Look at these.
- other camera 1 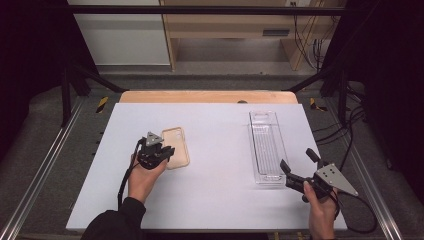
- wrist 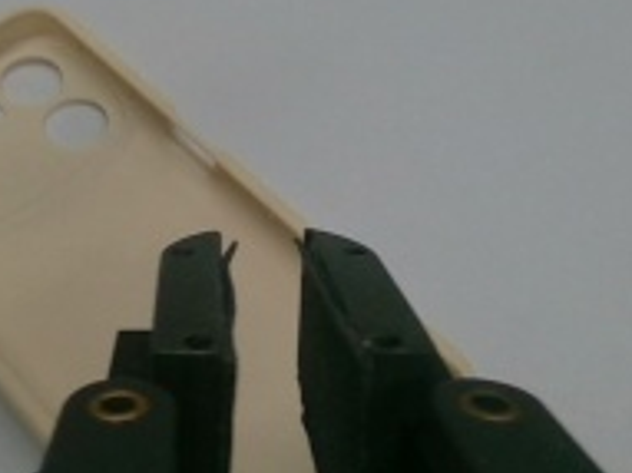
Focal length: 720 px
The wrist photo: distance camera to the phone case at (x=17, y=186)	0.177 meters
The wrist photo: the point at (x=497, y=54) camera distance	0.238 meters
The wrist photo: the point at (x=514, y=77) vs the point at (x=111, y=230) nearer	the point at (x=111, y=230)
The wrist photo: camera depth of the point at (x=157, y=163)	0.189 meters
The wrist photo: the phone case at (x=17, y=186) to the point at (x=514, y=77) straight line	0.152 meters
